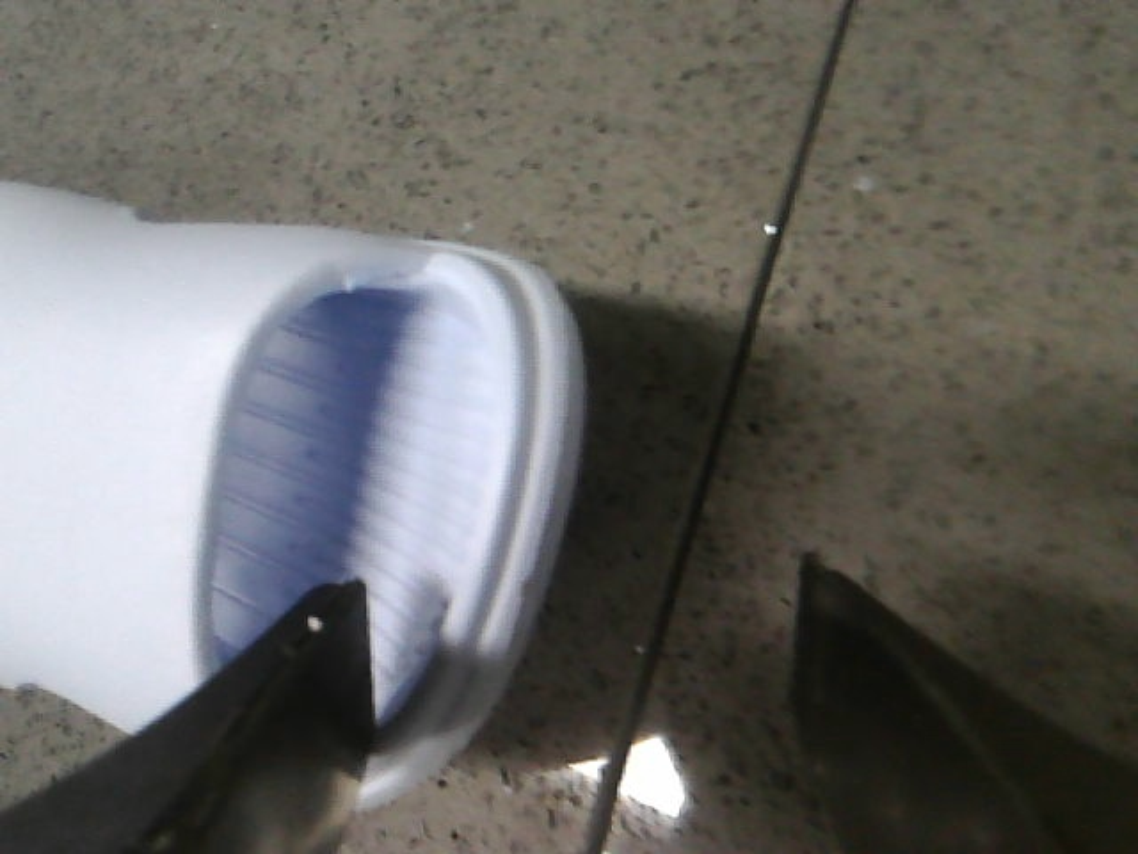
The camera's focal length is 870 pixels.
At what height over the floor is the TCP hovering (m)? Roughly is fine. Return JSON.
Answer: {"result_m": 0.06}
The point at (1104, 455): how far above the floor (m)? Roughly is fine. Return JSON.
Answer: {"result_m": 0.00}
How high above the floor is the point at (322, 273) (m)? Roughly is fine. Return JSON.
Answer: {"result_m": 0.08}
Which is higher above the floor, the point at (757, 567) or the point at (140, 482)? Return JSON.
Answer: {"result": "point at (140, 482)"}
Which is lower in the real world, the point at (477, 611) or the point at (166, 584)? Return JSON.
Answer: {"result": "point at (477, 611)"}
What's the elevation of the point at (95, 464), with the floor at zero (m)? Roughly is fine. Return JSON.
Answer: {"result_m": 0.09}
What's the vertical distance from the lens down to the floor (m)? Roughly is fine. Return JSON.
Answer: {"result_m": 0.17}
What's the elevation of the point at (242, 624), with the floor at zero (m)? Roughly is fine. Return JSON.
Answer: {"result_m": 0.07}
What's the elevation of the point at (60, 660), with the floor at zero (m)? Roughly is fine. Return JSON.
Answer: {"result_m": 0.08}
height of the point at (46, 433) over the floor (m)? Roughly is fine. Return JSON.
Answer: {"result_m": 0.09}
